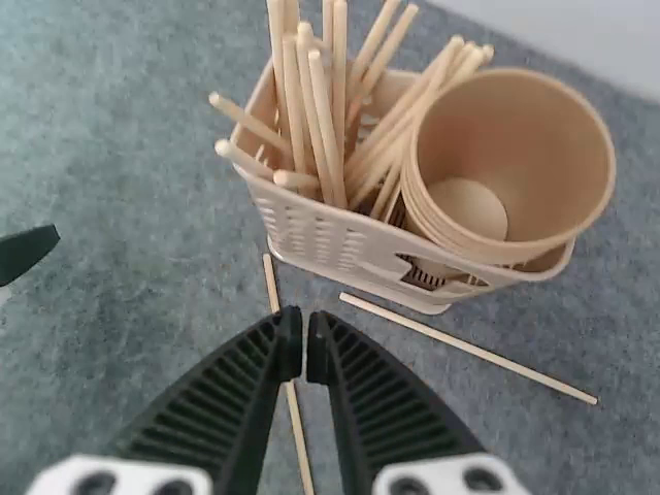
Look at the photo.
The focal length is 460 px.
(1) Camera-to-spot at pixel <450, 147> range?
Solution: 22.0 centimetres
(2) Which of the spot at pixel <324, 232> or the spot at pixel <578, 451> is the shorter distance from the camera?
Solution: the spot at pixel <324, 232>
(3) So how far away from us is the spot at pixel <480, 191> in this picture?
Solution: 24.4 centimetres
(4) How far does the spot at pixel <554, 285> lie from the point of view of this shot?
Solution: 34.8 centimetres
(5) Please report the distance between the lens and the spot at pixel <200, 253>.
Solution: 34.1 centimetres
(6) Check: the spot at pixel <296, 448> nearer than 66 centimetres to camera? Answer yes or no.
Solution: yes
